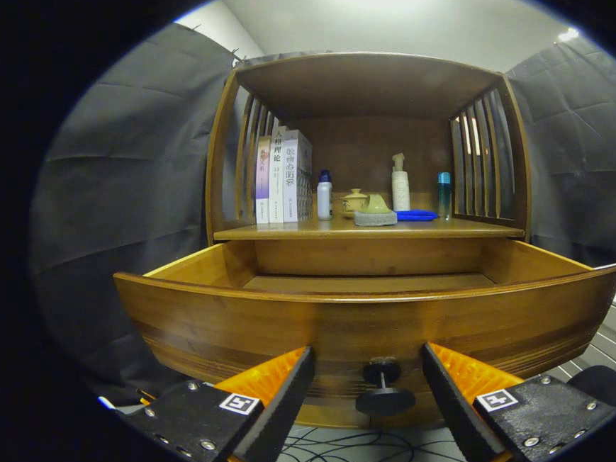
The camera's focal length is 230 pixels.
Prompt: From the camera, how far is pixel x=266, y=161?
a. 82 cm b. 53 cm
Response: b

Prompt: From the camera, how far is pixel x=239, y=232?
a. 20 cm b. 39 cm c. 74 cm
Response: b

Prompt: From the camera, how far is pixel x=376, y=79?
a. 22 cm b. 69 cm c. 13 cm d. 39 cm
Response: d

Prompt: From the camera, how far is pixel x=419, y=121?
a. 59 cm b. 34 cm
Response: a

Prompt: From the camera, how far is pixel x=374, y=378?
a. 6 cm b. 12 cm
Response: b

